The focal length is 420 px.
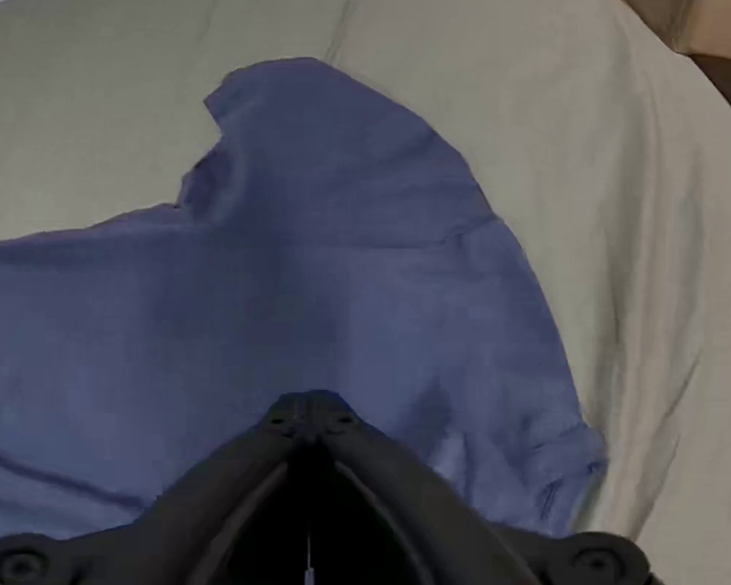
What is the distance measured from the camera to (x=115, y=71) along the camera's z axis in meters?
0.350

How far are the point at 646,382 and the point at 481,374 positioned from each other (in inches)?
4.13

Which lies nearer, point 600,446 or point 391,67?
point 600,446

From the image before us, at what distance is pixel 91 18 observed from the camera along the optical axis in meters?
0.422

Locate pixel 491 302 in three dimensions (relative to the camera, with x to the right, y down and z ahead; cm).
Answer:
(7.2, 0.7, 23.5)

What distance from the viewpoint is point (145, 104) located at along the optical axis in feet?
1.050

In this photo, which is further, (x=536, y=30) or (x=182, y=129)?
(x=536, y=30)

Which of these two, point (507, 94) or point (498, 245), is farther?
point (507, 94)

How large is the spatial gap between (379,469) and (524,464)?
15.8 centimetres

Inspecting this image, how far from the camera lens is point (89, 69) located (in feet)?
1.181

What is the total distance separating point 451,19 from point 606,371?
0.343 meters

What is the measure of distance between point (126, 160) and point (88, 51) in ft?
0.831

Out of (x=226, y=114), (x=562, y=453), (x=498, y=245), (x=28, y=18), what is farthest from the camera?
(x=28, y=18)

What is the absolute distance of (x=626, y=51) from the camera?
32.9cm

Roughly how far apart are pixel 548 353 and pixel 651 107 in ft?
0.842

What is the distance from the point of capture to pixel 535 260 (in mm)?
245

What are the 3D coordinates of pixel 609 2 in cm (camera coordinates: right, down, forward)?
(31.4, -32.8, 37.0)

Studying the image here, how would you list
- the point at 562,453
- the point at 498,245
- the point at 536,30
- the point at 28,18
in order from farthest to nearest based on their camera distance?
1. the point at 28,18
2. the point at 536,30
3. the point at 498,245
4. the point at 562,453

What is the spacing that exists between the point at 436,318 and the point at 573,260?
9.8 cm

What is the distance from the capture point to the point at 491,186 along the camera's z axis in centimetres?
26.7

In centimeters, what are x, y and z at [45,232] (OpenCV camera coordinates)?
(-25.5, -4.0, 26.6)

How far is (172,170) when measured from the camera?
0.936ft

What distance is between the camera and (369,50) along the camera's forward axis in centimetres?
33.2
